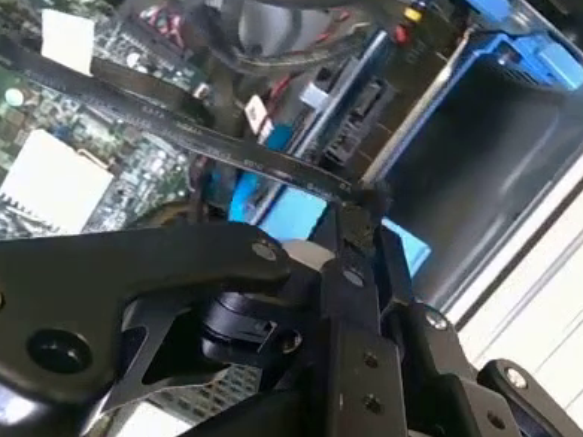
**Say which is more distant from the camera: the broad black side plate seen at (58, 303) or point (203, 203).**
Point (203, 203)

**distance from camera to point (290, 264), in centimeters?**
11.5 centimeters

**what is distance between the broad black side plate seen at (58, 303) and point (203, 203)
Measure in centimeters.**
18.1 centimeters

